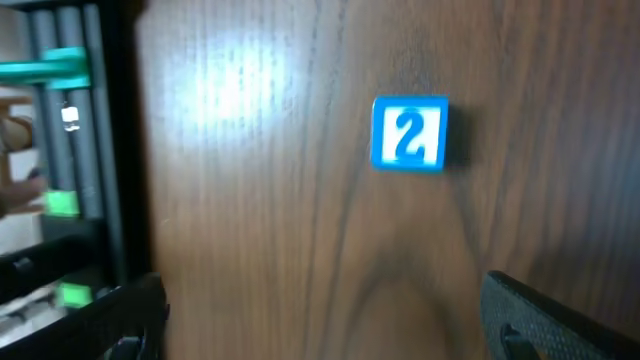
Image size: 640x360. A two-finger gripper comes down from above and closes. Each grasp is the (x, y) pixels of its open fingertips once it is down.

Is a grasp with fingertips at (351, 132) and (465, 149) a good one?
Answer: Yes

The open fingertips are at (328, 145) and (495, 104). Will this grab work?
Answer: Yes

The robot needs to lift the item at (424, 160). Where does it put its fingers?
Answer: [[353, 132], [465, 135]]

